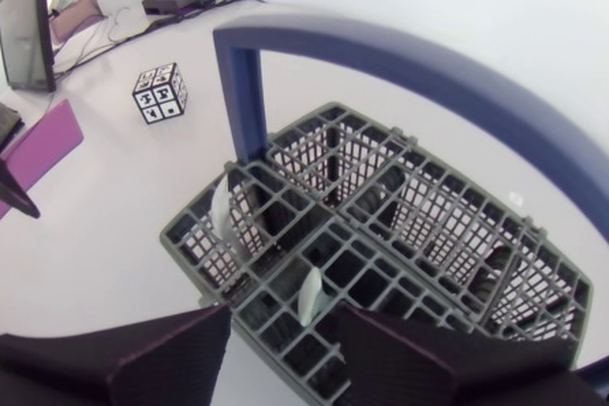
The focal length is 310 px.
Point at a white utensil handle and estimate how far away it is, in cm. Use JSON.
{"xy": [307, 290], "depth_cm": 13.2}
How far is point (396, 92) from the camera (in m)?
0.388
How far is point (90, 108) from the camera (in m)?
0.475
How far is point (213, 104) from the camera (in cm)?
41.1
